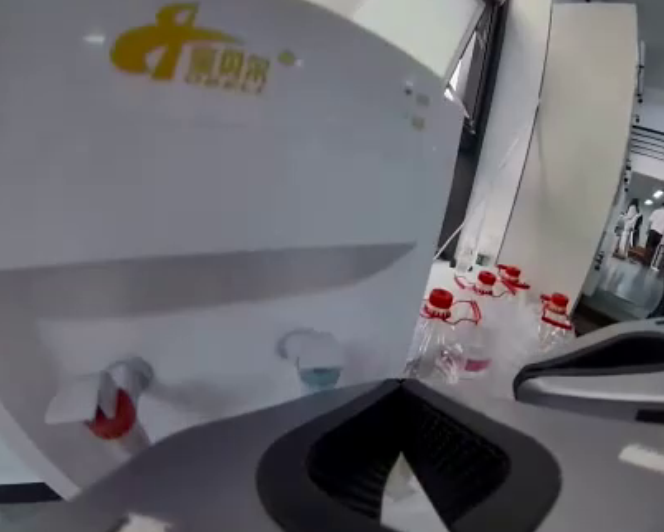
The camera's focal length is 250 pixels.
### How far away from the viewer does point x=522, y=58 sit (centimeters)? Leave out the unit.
73.1

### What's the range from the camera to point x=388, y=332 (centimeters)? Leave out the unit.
18.6

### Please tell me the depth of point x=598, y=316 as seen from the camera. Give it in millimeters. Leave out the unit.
1093

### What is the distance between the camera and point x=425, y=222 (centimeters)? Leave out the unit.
14.9

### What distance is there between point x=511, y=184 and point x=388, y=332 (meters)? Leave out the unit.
1.113

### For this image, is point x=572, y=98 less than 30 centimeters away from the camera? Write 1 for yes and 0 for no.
0

